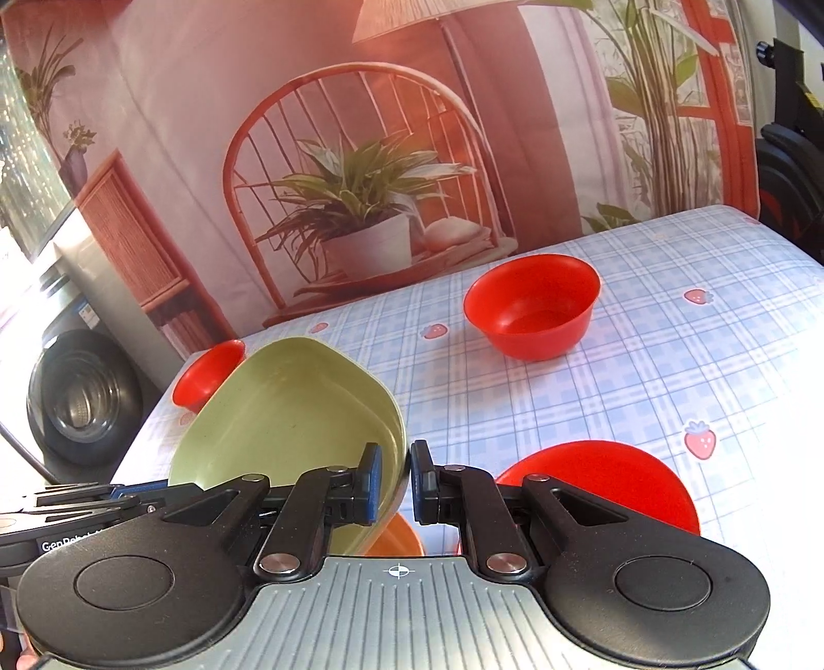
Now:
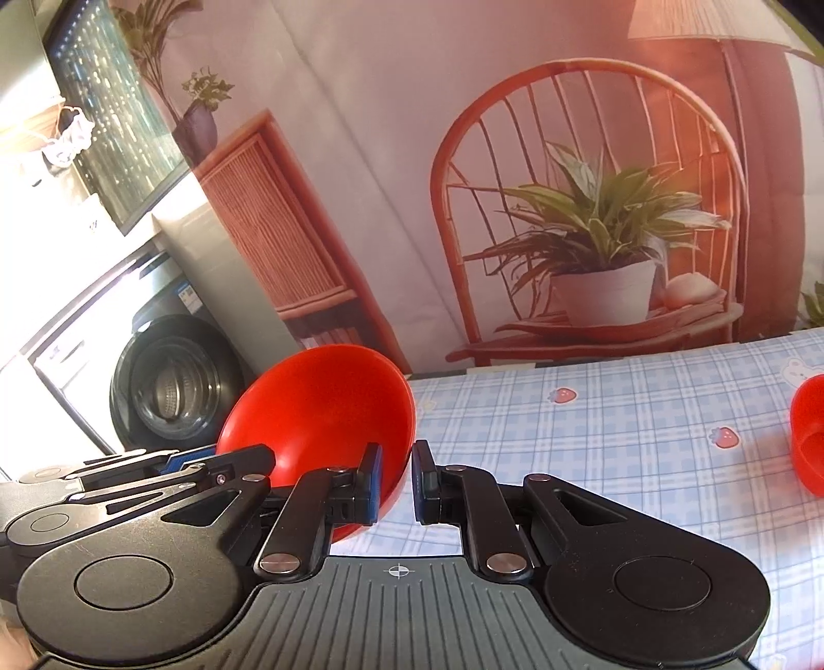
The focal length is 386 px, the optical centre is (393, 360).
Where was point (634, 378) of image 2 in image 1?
[376, 305]
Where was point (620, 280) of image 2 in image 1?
[378, 234]
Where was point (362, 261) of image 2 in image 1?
[189, 255]
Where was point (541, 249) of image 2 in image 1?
[309, 222]
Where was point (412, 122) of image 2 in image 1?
[206, 145]
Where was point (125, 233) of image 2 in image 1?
[32, 261]
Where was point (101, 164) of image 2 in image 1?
[10, 199]
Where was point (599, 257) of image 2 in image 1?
[355, 220]
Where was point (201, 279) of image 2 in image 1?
[97, 297]
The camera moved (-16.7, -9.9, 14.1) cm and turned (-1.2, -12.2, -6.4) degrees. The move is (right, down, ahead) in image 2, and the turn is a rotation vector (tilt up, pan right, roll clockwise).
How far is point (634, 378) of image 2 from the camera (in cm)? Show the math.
Same point in image 1: (376, 305)
Lens distortion: too large to triangulate
Estimated depth ≈ 36.0 cm
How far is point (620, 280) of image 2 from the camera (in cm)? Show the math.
Same point in image 1: (378, 234)
Lens distortion: too large to triangulate
Estimated depth ≈ 42.2 cm
